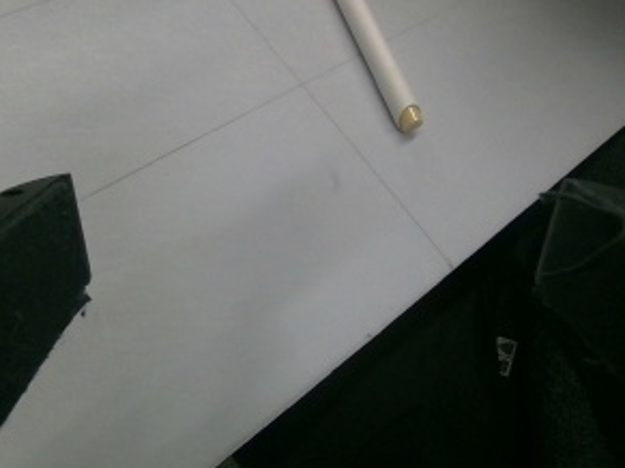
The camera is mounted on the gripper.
depth at the spot at pixel (258, 67) (centimetres):
21.3
the sheet at pixel (181, 245) depth value (centimetres):
17.3
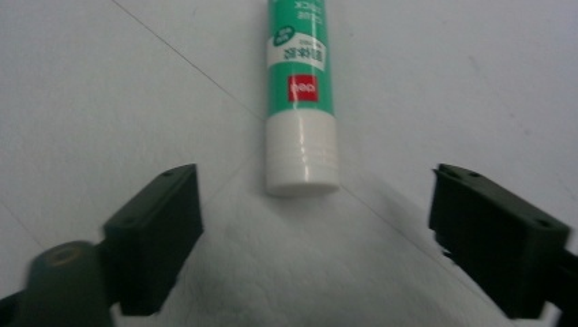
depth at the glue stick at pixel (300, 96) (centimetres):
10.2
the spot at pixel (115, 160) depth value (centimetres):
12.0
